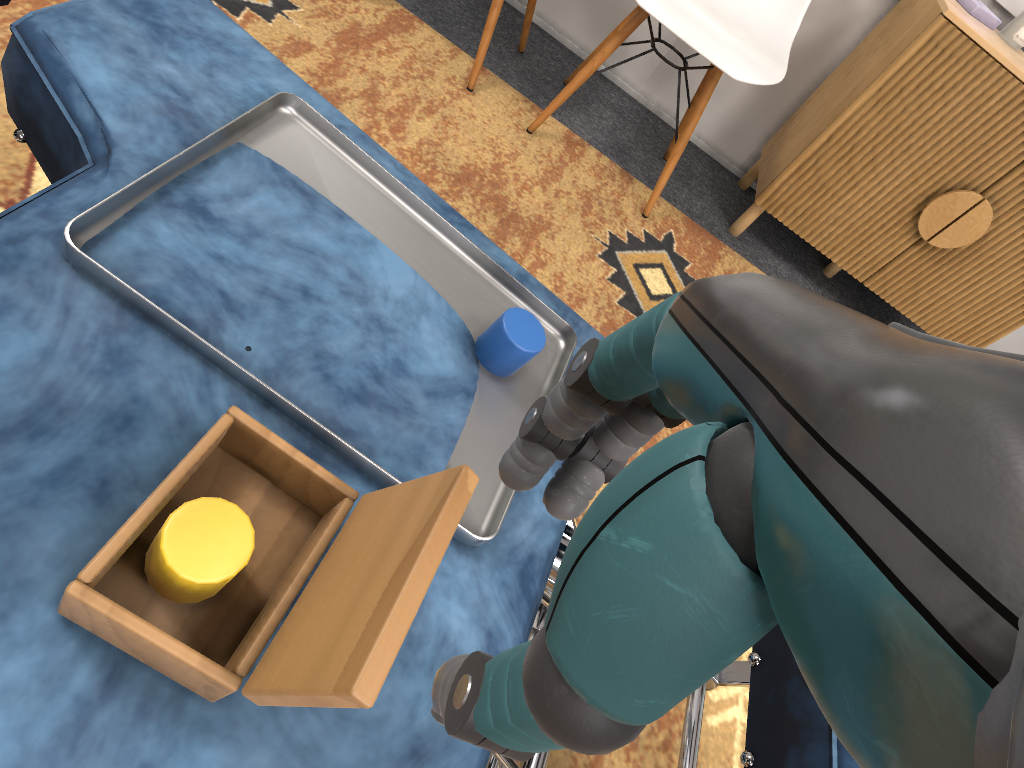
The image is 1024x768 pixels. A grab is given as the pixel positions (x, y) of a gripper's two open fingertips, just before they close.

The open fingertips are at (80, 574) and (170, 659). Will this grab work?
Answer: No

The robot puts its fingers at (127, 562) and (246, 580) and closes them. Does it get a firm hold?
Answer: Yes

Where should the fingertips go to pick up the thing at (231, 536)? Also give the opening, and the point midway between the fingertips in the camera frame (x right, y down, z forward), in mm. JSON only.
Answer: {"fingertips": [[167, 498], [219, 623]], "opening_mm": 65, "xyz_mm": [-151, 83, 314]}

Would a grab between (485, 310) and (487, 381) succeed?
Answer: Yes

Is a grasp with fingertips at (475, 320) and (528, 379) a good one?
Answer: Yes

